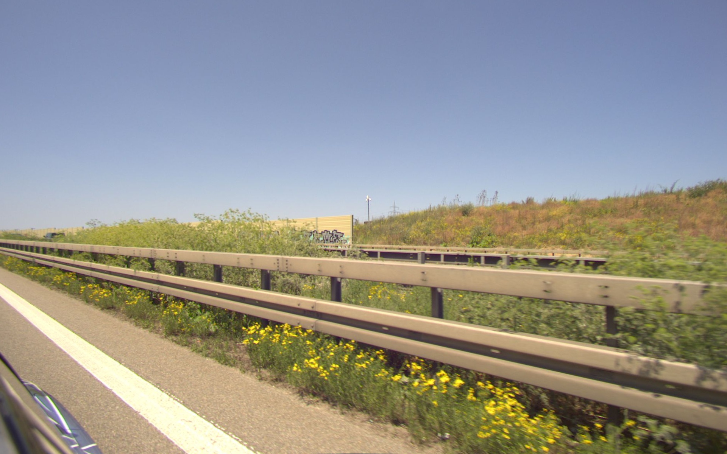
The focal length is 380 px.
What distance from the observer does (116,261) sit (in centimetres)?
839

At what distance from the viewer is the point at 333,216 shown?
126 ft

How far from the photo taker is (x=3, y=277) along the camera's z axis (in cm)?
1314

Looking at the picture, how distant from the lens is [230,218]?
762cm

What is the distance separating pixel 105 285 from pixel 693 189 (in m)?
36.0

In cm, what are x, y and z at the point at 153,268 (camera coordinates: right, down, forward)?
(-456, 92, 842)

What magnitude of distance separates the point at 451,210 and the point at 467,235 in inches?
274

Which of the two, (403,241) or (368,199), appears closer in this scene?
(403,241)

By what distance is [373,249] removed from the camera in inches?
268

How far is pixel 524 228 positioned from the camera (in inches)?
1197

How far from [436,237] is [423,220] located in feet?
19.8

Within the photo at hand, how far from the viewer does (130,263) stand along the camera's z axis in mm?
8480

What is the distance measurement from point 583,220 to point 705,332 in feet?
98.2

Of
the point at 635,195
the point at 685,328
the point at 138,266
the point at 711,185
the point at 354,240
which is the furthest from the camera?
the point at 635,195

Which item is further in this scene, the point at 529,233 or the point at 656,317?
the point at 529,233

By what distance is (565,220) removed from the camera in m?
29.2

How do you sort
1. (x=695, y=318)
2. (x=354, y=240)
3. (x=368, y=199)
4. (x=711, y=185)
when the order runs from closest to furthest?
1. (x=695, y=318)
2. (x=354, y=240)
3. (x=711, y=185)
4. (x=368, y=199)

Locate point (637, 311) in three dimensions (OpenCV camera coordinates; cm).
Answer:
(197, 59, 266)

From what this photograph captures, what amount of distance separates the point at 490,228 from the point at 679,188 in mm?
14314

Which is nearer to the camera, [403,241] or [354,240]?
[354,240]

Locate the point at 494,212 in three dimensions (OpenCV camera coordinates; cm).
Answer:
(1237, -113, 3424)

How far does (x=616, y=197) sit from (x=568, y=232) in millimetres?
7225

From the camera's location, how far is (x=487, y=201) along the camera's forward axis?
123ft
